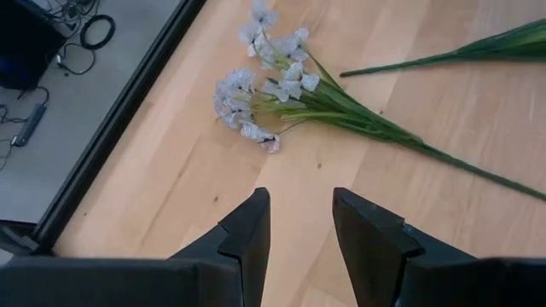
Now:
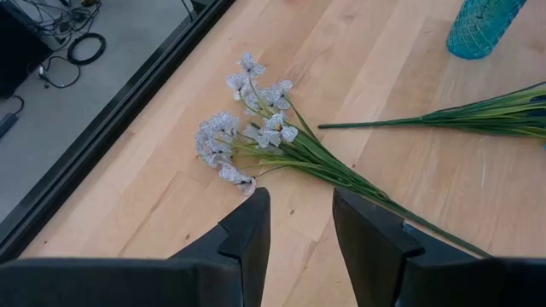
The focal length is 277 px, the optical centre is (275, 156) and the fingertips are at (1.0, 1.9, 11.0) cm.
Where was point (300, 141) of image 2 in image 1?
[322, 90]
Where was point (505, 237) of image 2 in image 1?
out of view
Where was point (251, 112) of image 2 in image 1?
[267, 65]
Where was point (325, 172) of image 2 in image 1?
[351, 121]
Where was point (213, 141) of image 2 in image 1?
[231, 100]
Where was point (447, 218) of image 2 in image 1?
[490, 157]
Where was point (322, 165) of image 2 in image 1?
[347, 114]
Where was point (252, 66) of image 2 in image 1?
[265, 15]
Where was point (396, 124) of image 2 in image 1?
[426, 63]
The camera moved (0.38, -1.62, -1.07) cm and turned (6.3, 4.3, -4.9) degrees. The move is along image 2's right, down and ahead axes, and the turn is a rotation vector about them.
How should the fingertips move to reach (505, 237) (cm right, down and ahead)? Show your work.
Match in image 1: out of view, so can't triangulate
Estimated depth ≈ 25.8 cm
Right of the camera ≈ 21.7 cm
Down from the camera ≈ 7.7 cm
Offset = (right, down, depth) - fingertips = (21.7, 7.7, 25.8) - (1.0, 1.9, 11.0) = (20.7, 5.8, 14.8) cm
Would closing now pinch that exact spot? no
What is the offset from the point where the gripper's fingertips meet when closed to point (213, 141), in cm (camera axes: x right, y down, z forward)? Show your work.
Match in image 1: (231, 100)
Lens distortion: small
Without the rotation = (231, 100) rotated by (-6.3, -4.3, 4.9) degrees = (214, 126)
Parallax in y = 126 - 141 = -15 px
Pixels from centre = 126 - 156 = -30 px
Depth = (focal length * move down - pixels from centre * move ahead) / parallax = (277 * (-1.62) - (-30) * (-1.07)) / (-15) = (-448.74 - 32.1) / (-15) = -480.84 / (-15) = 32.1 cm
Right of the camera = (x - centre x) * depth / focal length = (213 - 275) * 32.1 / 277 = -7.2 cm
Down from the camera = (y - centre y) * depth / focal length = (141 - 156) * 32.1 / 277 = -1.7 cm
Offset = (right, down, depth) - fingertips = (-7.2, -1.7, 32.1) - (1.0, 1.9, 11.0) = (-8.2, -3.6, 21.1) cm
Would closing now pinch that exact spot? no
